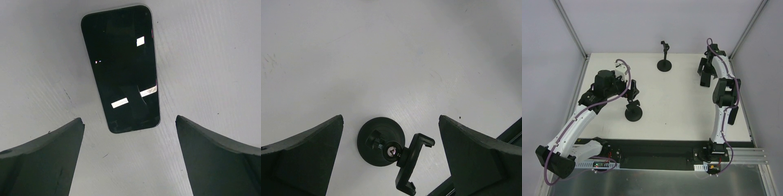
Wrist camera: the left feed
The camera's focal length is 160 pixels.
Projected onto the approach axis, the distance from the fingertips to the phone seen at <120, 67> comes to 2 inches.
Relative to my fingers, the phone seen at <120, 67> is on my left.
